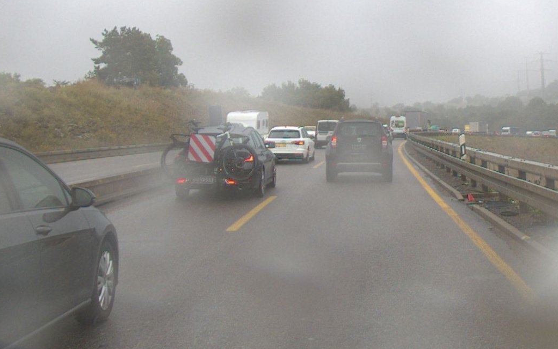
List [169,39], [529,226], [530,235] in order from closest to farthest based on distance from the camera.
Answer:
[530,235], [529,226], [169,39]

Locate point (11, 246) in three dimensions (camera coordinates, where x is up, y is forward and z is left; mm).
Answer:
(-367, 4940, 1458)

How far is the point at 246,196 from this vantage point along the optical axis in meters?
16.6

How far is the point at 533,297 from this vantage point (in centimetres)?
770

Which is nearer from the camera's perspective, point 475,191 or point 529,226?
point 529,226

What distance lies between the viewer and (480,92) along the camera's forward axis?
19.6 m

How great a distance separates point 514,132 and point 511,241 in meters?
9.00

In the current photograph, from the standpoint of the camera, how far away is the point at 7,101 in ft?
178

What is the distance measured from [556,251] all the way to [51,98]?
58713 millimetres

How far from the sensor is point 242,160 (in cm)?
1662

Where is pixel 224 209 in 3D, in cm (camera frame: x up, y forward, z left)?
(-63, 1680, 103)

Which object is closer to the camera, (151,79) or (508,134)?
(151,79)

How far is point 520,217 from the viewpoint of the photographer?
43.3 feet

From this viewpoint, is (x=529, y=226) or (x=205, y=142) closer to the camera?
(x=529, y=226)

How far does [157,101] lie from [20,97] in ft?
148

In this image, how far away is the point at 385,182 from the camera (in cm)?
2246

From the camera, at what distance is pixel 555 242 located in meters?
10.4

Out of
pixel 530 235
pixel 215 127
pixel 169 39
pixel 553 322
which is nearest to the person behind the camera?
pixel 553 322

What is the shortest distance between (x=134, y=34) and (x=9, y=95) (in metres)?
43.4

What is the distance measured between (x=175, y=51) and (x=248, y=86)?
1487 mm

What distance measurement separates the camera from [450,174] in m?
24.5

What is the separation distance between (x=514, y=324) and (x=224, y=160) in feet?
35.0

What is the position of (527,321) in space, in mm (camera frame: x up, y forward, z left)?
(-1100, 6713, -1943)
